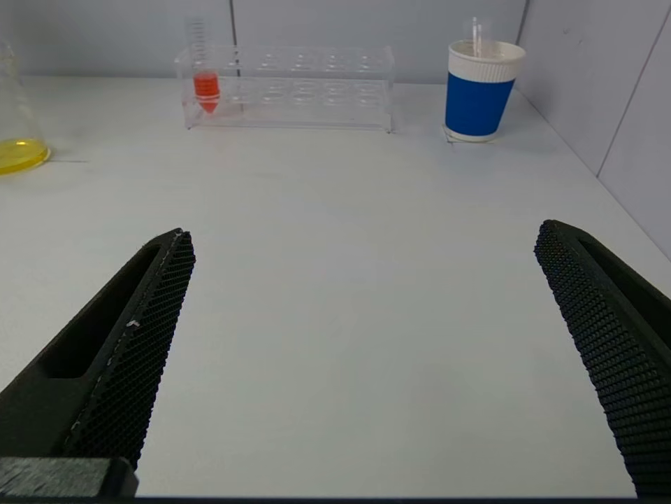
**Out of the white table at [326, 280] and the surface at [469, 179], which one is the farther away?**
The surface at [469, 179]

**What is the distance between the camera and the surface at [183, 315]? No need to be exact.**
0.29 meters

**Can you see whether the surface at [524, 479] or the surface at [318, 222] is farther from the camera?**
The surface at [318, 222]

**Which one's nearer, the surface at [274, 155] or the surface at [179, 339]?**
The surface at [179, 339]

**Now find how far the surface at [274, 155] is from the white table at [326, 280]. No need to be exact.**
0.20 meters

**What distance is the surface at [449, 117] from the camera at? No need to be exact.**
0.51 meters

